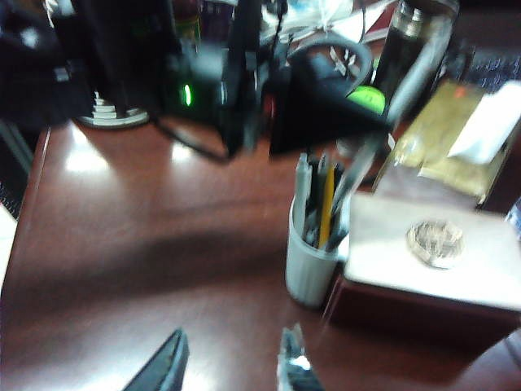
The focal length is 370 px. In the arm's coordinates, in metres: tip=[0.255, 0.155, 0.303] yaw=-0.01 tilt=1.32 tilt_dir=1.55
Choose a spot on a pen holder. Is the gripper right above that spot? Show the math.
Pen holder: at (312, 262)
Spot straight below the gripper: below the image
Offset right in the image ~ 0.049 m
Offset up in the image ~ 0.138 m
Image right, in the arm's axes = (cos(yaw), sin(yaw)) = (cos(-0.01), sin(-0.01)) = (1.000, -0.010)
Image up, in the arm's axes = (-sin(yaw), cos(yaw)) = (0.010, 1.000)
Move = offset right * image right + offset up * image up = 0.049 * (1.000, -0.010) + 0.138 * (0.010, 1.000) = (0.050, 0.138) m
New position = tip + move = (0.255, 0.155) + (0.050, 0.138) = (0.305, 0.293) m
Length of the move = sqrt(0.050**2 + 0.138**2) = 0.147 m
Lined up (within 0.02 m)? 0.147 >= 0.02, so no
